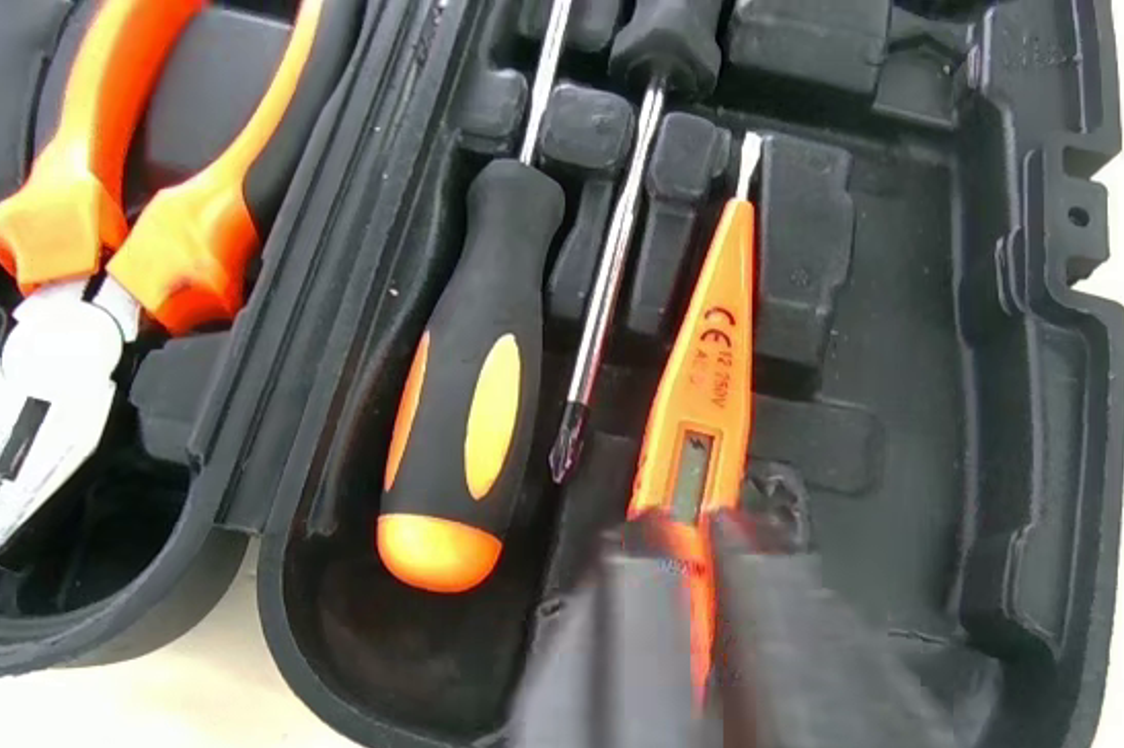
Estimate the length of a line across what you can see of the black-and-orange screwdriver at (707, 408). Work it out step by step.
Physical span ~ 1.7 cm
Opposite edges: (653, 399), (750, 416)
Apparent span = sqrt((750 - 653)**2 + (416 - 399)**2) = 98 px
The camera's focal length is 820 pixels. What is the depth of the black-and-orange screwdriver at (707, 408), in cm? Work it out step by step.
Distance = focal length * physical span / apparent span = 820 * 1.7 / 98 = 14.2 cm
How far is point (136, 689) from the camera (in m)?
0.147
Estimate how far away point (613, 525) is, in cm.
14.7
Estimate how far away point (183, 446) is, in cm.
13.8
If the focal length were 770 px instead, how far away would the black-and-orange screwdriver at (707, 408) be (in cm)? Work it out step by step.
Distance = focal length * physical span / apparent span = 770 * 1.7 / 98 = 13.4 cm
